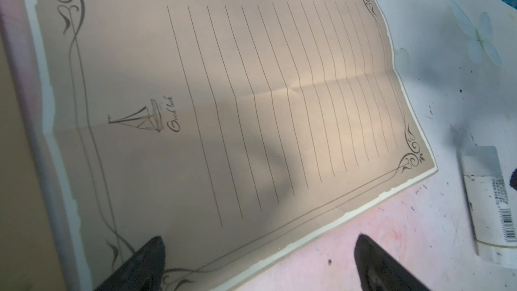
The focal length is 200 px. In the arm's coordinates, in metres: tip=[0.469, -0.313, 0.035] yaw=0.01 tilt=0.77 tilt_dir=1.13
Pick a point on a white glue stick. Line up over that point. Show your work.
White glue stick: pixel (481, 203)
Spot straight below the gripper: (240, 232)
Offset right in the picture ≈ 0.227 m
Offset up in the picture ≈ 0.006 m
Picture right, in the arm's axes = (cos(yaw), sin(yaw)) = (cos(0.01), sin(0.01)) = (1.000, 0.010)
Picture up, in the arm's axes = (-sin(yaw), cos(yaw)) = (-0.010, 1.000)
Move = offset right × picture right + offset up × picture up = 0.227 × (1.000, 0.010) + 0.006 × (-0.010, 1.000) = (0.227, 0.008) m
New position = tip + move = (0.469, -0.313) + (0.227, 0.008) = (0.696, -0.305) m
Distance to move = √(0.227² + 0.008²) = 0.227 m
Lined up before moving (within 0.02 m)? 0.227 ≥ 0.02, so no
